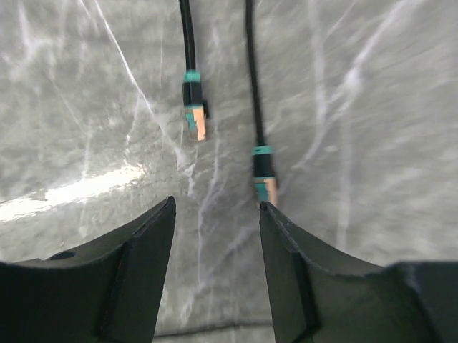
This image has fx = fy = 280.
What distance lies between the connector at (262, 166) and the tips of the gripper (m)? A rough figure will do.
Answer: 0.05 metres
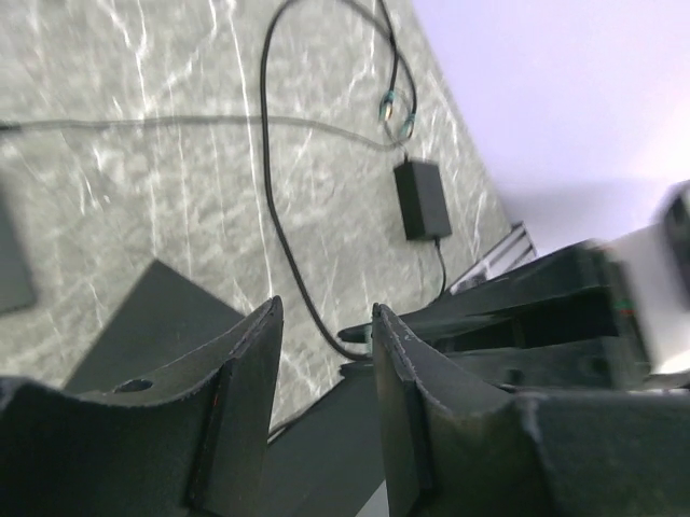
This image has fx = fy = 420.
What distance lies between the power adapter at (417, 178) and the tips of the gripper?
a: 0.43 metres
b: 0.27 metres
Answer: a
